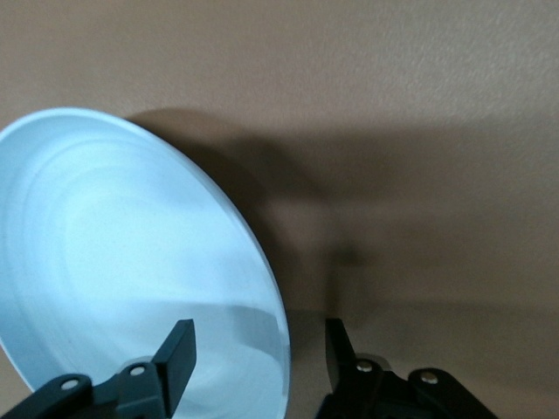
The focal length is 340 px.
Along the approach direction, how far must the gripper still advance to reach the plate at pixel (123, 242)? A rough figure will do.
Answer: 0.03 metres
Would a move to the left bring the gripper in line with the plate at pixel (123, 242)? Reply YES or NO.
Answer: YES
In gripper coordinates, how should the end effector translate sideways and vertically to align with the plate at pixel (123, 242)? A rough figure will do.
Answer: 0.08 metres to the left, then 0.04 metres up
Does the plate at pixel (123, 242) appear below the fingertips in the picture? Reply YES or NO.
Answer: NO
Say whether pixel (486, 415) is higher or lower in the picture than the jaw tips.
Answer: lower
